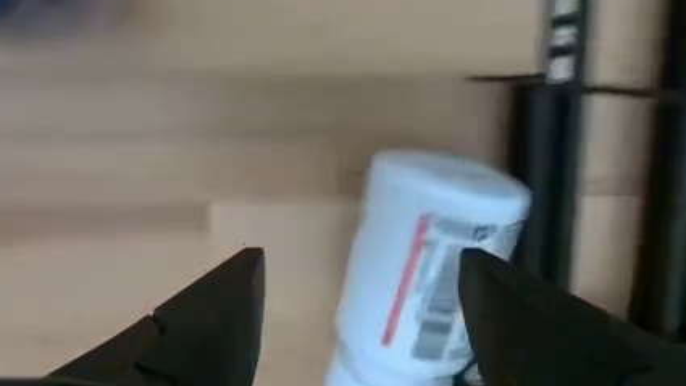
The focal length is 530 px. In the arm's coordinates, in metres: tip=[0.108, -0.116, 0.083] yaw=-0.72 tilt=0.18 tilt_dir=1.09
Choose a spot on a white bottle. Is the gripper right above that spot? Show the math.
White bottle: pixel (446, 205)
Spot straight below the gripper: (359, 199)
Gap right in the picture ≈ 0.024 m
Gap up in the picture ≈ 0.003 m
Picture right, in the arm's axes = (cos(yaw), sin(yaw)) = (cos(-0.72), sin(-0.72)) = (0.752, -0.659)
Picture up, in the arm's axes = (-sin(yaw), cos(yaw)) = (0.659, 0.752)
Move = gap right * picture right + gap up * picture up = 0.024 * (0.752, -0.659) + 0.003 * (0.659, 0.752) = (0.020, -0.014) m
Goal = tip + move = (0.108, -0.116) + (0.020, -0.014) = (0.128, -0.130) m
Distance to move = sqrt(0.020^2 + (-0.014)^2) = 0.024 m
Lined up (within 0.02 m)? 0.024 >= 0.02, so no
